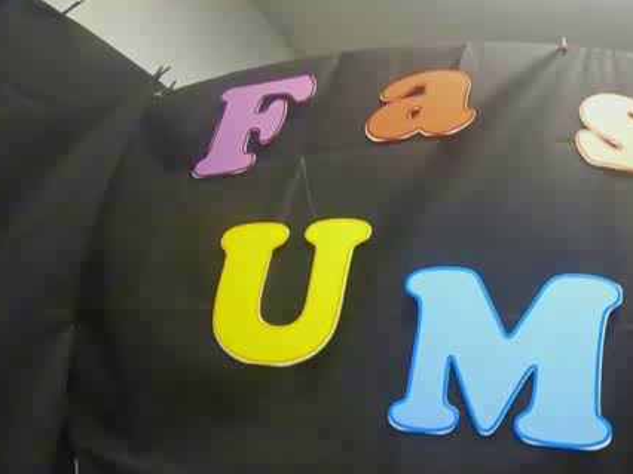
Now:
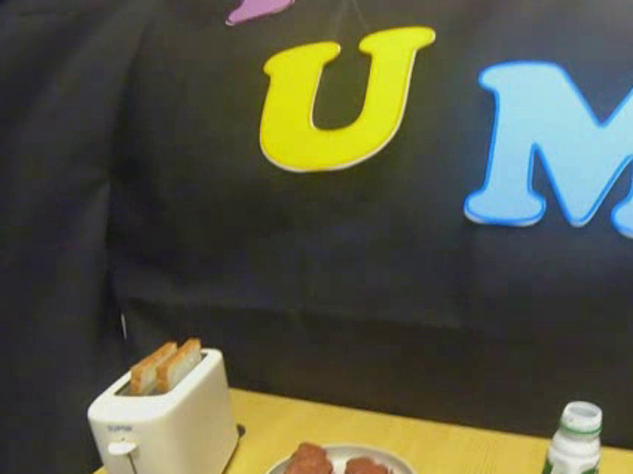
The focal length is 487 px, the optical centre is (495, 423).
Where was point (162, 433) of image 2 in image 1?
out of view
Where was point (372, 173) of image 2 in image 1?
[309, 370]
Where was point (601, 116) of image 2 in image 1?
[508, 326]
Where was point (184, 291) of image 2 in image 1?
[138, 458]
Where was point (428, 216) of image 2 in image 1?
[357, 417]
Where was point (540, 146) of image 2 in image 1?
[454, 358]
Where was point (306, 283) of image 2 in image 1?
[249, 464]
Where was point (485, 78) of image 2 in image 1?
[410, 282]
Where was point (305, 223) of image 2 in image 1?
[250, 410]
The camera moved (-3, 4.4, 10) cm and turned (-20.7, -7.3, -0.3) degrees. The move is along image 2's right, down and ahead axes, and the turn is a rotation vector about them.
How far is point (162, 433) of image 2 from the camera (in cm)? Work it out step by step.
Match in image 1: out of view, so can't triangulate
Depth by eye ≈ 44.3 cm
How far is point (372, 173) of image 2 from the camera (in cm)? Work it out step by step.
Match in image 1: (309, 370)
Lens distortion: too large to triangulate
Depth by eye ≈ 56.5 cm
